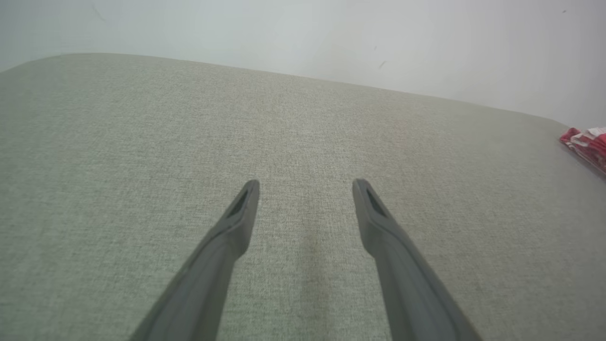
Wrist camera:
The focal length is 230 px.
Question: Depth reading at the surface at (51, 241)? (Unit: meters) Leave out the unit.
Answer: 0.123

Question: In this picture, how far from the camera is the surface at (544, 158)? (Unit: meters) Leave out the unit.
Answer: 0.292

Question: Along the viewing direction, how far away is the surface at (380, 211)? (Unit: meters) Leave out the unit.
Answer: 0.086

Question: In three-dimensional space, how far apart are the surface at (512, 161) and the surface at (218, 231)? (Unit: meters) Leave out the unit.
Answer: 0.342

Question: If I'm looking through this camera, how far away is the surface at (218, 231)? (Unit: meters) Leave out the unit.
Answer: 0.077

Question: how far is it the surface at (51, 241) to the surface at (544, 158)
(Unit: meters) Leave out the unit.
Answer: 0.503

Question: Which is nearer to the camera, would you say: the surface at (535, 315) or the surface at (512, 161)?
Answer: surface at (535, 315)

